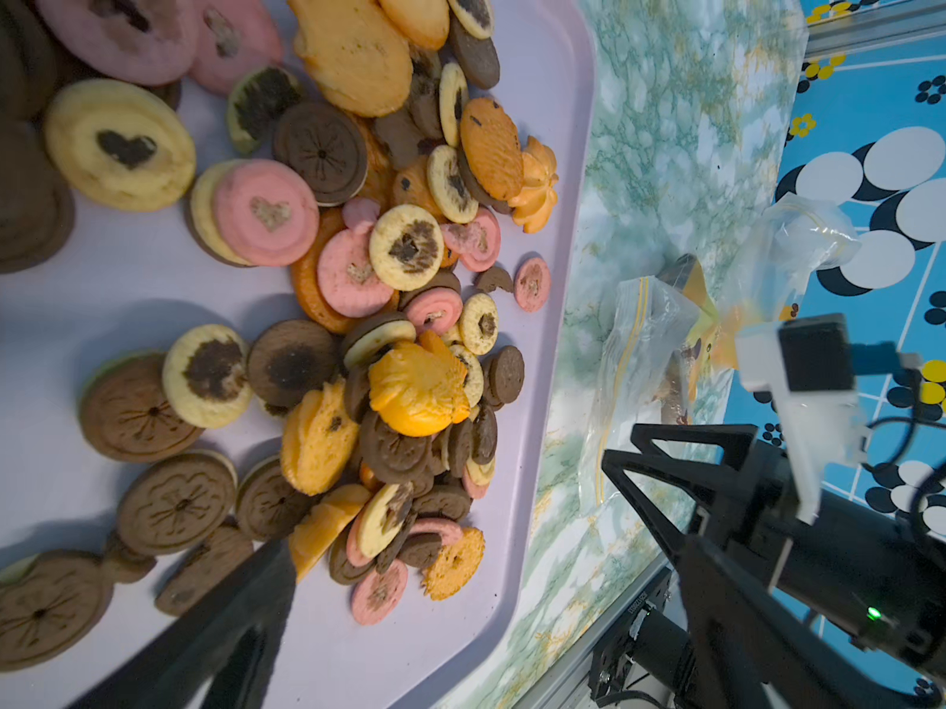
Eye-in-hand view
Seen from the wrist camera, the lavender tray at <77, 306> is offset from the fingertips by 114 mm to the left.
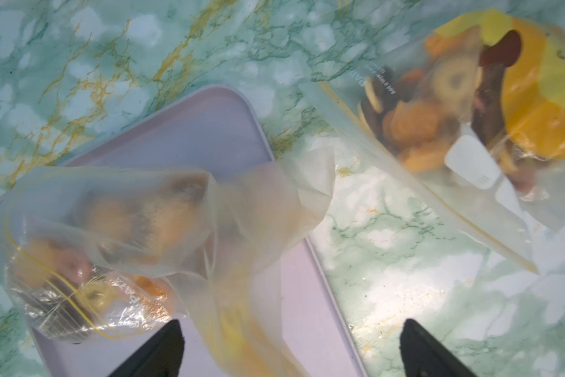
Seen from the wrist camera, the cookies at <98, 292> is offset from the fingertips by 137 mm to the left.
